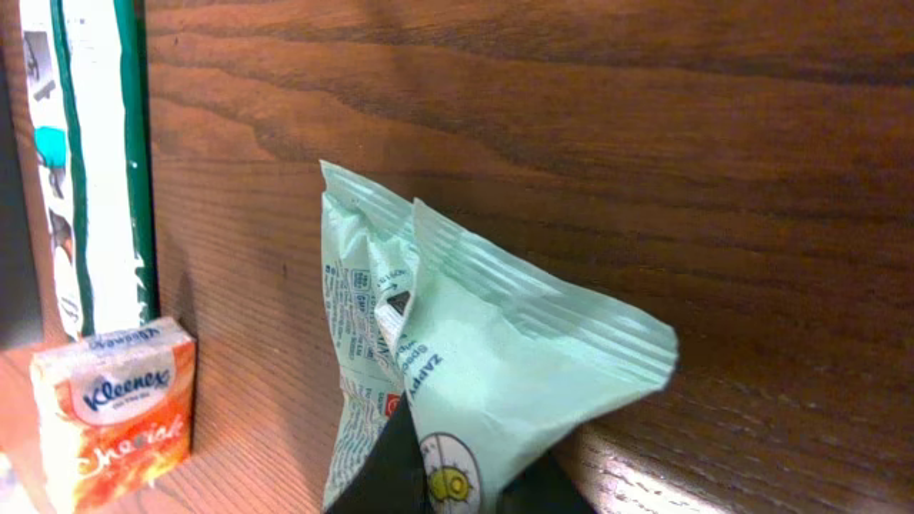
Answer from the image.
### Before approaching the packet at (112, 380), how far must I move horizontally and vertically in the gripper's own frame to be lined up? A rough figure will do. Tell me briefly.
Go 0.13 meters to the left and 0.05 meters down.

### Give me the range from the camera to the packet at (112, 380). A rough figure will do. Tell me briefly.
It's about 0.18 meters away.

